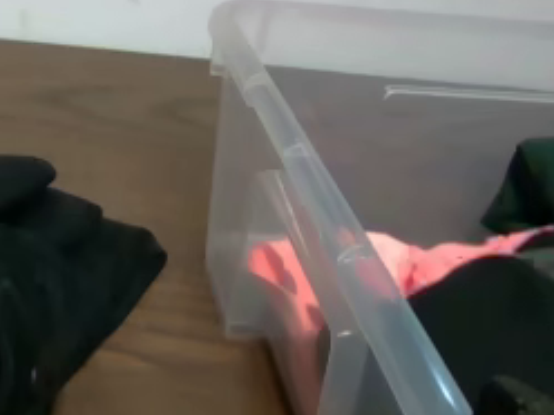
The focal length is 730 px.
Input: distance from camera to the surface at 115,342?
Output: Its depth is about 33.1 centimetres.
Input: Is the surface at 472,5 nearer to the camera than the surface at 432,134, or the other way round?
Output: The surface at 432,134, by the look of it.
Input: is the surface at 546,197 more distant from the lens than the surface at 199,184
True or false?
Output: false
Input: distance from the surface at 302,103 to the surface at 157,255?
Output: Best guess: 10.7 centimetres.
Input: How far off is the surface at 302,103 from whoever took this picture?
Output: It's 37.5 centimetres away.
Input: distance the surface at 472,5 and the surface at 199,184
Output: 31.0 centimetres or so.
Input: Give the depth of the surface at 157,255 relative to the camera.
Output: It's 37.3 centimetres away.
